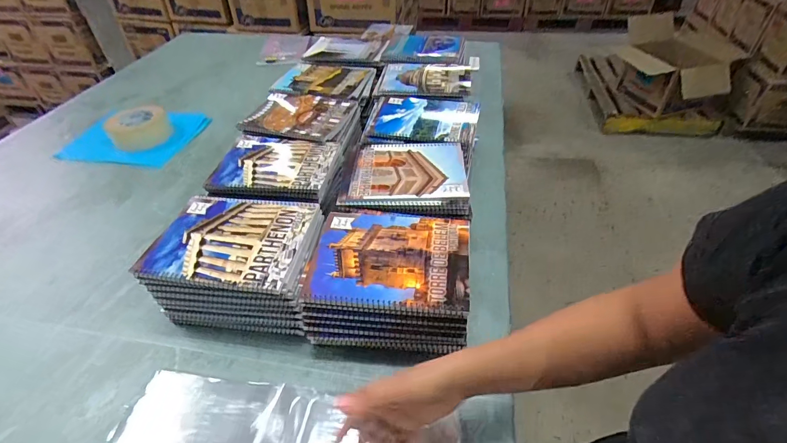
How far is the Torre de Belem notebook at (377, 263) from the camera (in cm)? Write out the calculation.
Opposite edges: (313, 255), (468, 268)
True size ≈ 19.6 cm
Size in the image = √((468 - 313)² + (268 - 255)²) = 156 px
Focal length ≈ 380 px
Distance from the camera = focal length · true size / size in the image = 380 · 19.6 / 156 = 47.7 cm
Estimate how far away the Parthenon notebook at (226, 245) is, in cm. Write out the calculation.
Opposite edges: (131, 269), (322, 216)
True size ≈ 26.5 cm
Size in the image = √((322 - 131)² + (269 - 216)²) = 198 px
Distance from the camera = focal length · true size / size in the image = 380 · 26.5 / 198 = 50.9 cm
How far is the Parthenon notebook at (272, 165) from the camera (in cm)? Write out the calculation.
Opposite edges: (218, 164), (336, 172)
True size ≈ 20.1 cm
Size in the image = √((336 - 218)² + (172 - 164)²) = 118 px
Distance from the camera = focal length · true size / size in the image = 380 · 20.1 / 118 = 64.7 cm
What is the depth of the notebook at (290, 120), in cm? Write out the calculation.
Opposite edges: (237, 126), (358, 106)
True size ≈ 24.1 cm
Size in the image = √((358 - 237)² + (126 - 106)²) = 123 px
Distance from the camera = focal length · true size / size in the image = 380 · 24.1 / 123 = 74.5 cm
